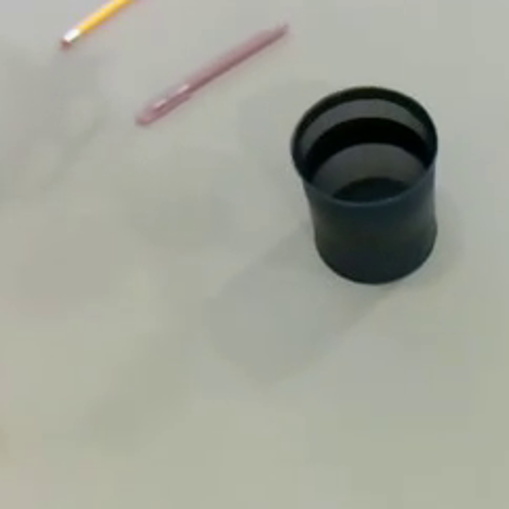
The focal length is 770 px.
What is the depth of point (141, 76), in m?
0.58
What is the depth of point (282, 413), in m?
0.47
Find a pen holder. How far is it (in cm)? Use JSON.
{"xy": [362, 148], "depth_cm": 47.7}
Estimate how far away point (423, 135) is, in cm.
43.4
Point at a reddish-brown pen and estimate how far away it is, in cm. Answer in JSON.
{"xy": [247, 49], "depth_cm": 57.1}
